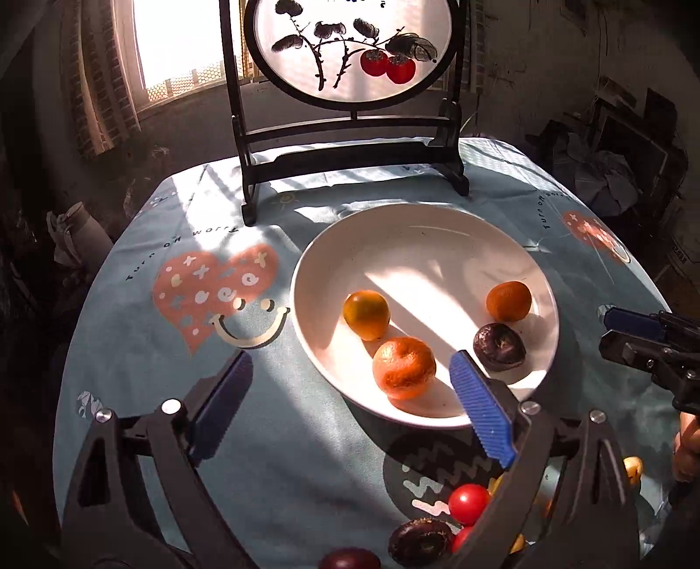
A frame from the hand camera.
Q1. Distance between the worktop at pixel (131, 350) and the dark wrinkled fruit at pixel (499, 345) please
Measure in centimetres.
A1. 35.0 centimetres

Q2. If I'm looking through this camera, how far away is the dark wrinkled fruit at pixel (499, 345) (centimetres)?
A2. 18.8 centimetres

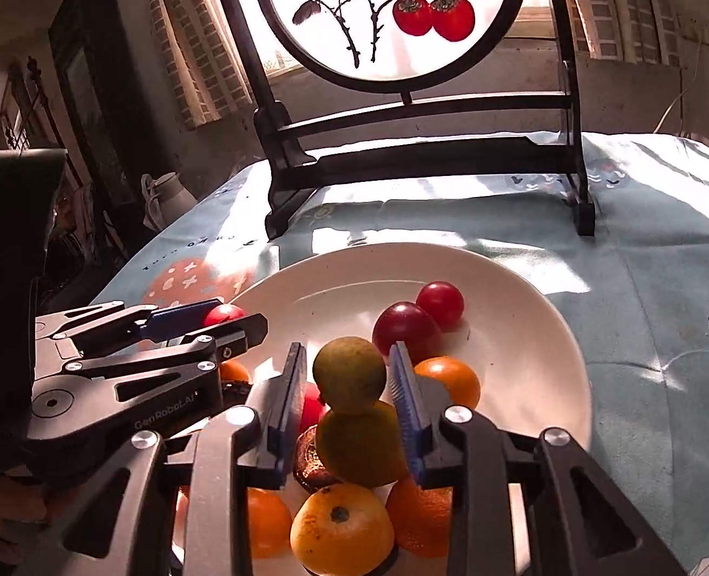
Q3. Distance between the white plate at pixel (517, 348) and pixel (615, 269) please
Measure in centimetres.
A3. 12.3 centimetres

Q4. If I'm looking through this camera, how far away is the white plate at pixel (517, 348) (centimetres)?
A4. 17.5 centimetres

